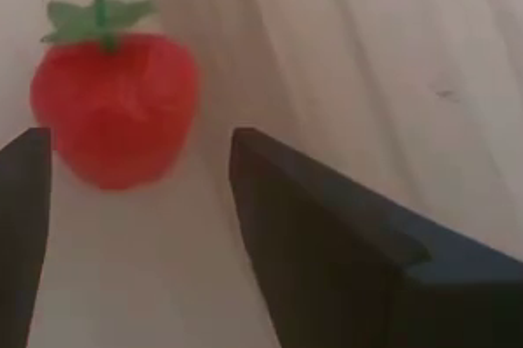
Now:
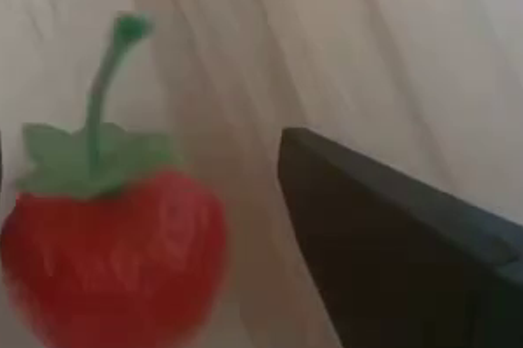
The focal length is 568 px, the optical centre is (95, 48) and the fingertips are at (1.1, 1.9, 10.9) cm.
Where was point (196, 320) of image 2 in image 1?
[177, 145]
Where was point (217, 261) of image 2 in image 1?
[191, 101]
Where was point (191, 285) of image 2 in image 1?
[172, 118]
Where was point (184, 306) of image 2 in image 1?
[167, 133]
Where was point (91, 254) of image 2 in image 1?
[99, 89]
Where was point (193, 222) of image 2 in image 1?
[173, 72]
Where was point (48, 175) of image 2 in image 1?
[65, 32]
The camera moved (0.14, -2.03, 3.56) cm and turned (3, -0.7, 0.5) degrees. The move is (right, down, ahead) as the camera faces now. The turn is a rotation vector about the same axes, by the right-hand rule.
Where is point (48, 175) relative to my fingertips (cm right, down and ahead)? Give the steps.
Match in image 1: (65, 32)
Lens distortion: small
Without the rotation = (65, 32) rotated by (-3, 0.7, -0.5) degrees = (72, 62)
Shift in y = 62 − 175 = -113 px
Pixels from centre = 62 − 48 = 14 px
Depth = (focal length × move down − pixels from centre × move ahead) ÷ shift = (568 × (-2.03) − 14 × 3.56) ÷ (-113) = (-1153.04 − 49.84) ÷ (-113) = -1202.88 ÷ (-113) = 10.6 cm
Right of the camera = (x − centre x) × depth ÷ focal length = (48 − 95) × 10.6 ÷ 568 = -0.9 cm
Down from the camera = (y − centre y) × depth ÷ focal length = (175 − 48) × 10.6 ÷ 568 = 2.4 cm
Offset = (right, down, depth) − fingertips = (-0.9, 2.4, 10.6) − (1.1, 1.9, 10.9) = (-2.0, 0.5, -0.3) cm
Between the fingers? yes
